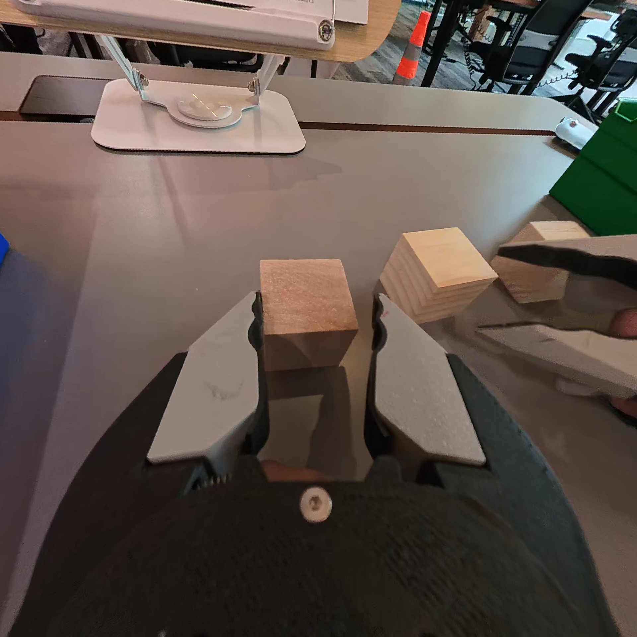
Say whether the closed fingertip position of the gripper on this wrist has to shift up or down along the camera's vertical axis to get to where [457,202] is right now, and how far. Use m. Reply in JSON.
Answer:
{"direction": "up", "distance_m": 0.123}

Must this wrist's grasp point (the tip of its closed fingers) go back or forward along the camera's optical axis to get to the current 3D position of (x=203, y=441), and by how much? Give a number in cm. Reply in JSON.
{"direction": "back", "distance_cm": 8.8}

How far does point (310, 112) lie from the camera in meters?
0.385

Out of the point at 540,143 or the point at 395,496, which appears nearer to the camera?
the point at 395,496

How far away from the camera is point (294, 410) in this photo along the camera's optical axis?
0.540 feet

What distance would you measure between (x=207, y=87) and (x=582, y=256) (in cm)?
46.0

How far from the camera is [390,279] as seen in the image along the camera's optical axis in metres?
0.217

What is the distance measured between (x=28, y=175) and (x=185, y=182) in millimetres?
128

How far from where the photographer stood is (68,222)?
0.214m

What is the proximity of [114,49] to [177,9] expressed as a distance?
122 millimetres

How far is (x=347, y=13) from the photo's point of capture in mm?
216

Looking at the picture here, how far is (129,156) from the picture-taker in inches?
10.63

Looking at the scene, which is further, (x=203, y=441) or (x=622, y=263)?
(x=622, y=263)

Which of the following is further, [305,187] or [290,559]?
[305,187]

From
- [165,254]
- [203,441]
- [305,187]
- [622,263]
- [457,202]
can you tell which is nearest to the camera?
[203,441]

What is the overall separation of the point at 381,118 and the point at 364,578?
0.514 meters

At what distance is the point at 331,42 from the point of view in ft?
0.719

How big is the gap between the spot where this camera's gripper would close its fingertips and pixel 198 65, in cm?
183.7

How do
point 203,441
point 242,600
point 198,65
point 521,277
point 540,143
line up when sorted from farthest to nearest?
1. point 198,65
2. point 540,143
3. point 521,277
4. point 203,441
5. point 242,600

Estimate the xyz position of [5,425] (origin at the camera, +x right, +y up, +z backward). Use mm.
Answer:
(-162, -55, -138)

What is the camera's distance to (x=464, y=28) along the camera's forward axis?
149.79 inches

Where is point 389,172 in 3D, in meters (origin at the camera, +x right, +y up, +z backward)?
(0.088, 0.180, -0.331)

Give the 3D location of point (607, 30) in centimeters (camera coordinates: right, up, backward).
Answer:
(354.8, 353.6, -327.6)

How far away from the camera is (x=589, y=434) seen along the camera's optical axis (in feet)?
0.606

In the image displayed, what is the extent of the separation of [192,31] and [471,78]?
4.163m

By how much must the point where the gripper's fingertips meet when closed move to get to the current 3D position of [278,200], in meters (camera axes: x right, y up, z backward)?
(-0.040, 0.105, -0.117)

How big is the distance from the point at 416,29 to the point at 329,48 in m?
1.693
